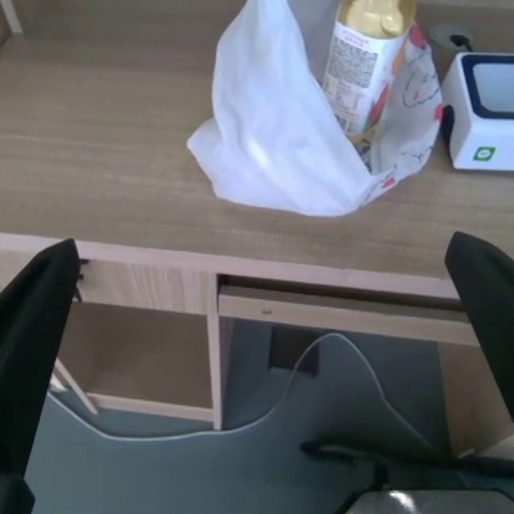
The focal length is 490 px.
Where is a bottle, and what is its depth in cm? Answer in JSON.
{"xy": [384, 24], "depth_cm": 40.8}
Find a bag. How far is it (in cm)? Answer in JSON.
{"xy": [279, 159], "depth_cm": 40.8}
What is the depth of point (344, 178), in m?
0.387
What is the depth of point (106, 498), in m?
0.976
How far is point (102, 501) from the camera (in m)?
0.974
